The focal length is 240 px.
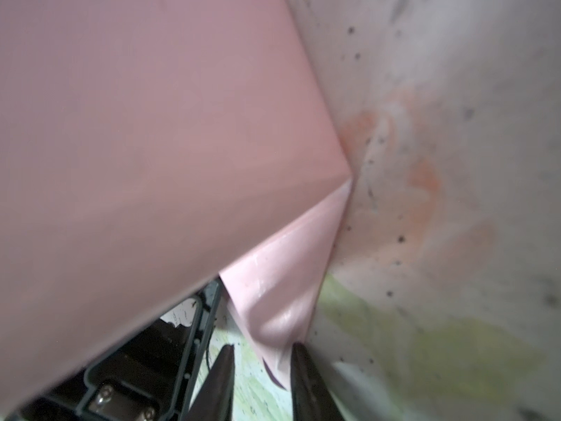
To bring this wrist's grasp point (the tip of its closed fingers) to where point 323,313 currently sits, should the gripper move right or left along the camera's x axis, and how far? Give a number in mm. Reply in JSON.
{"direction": "right", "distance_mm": 23}

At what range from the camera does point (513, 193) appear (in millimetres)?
43

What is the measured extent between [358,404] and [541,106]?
0.085 m

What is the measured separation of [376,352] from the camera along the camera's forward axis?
2.71 inches

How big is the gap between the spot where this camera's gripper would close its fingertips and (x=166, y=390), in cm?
5.6

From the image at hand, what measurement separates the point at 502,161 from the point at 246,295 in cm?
8.5

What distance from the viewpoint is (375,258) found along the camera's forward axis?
0.064 m

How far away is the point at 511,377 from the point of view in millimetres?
47

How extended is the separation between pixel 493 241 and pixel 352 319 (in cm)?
4.1

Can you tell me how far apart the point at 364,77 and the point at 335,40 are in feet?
0.040

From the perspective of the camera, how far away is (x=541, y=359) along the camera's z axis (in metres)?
0.044

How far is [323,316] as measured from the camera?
8.2 centimetres

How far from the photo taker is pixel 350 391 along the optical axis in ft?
0.259

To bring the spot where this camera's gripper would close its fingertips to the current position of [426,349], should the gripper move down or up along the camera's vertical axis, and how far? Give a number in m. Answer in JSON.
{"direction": "up", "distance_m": 0.024}

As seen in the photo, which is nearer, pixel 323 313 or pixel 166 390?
pixel 323 313

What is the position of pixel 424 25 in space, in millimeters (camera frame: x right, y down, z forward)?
(26, -32, 48)

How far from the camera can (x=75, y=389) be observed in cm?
8.7

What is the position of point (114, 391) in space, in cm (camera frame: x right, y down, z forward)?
(-7.4, 7.5, 9.5)

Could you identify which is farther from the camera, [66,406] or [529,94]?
[66,406]

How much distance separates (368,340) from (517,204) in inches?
1.89

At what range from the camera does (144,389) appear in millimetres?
100

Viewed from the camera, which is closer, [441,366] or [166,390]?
[441,366]

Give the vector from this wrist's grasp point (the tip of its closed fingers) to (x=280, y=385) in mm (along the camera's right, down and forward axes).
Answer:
(8, 24, 20)

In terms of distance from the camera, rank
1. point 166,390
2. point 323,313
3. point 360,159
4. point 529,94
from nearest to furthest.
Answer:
point 529,94, point 360,159, point 323,313, point 166,390

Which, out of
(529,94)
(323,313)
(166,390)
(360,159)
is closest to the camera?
(529,94)

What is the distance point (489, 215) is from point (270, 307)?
0.236 ft

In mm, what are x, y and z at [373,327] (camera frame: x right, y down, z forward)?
(26, 31, 68)
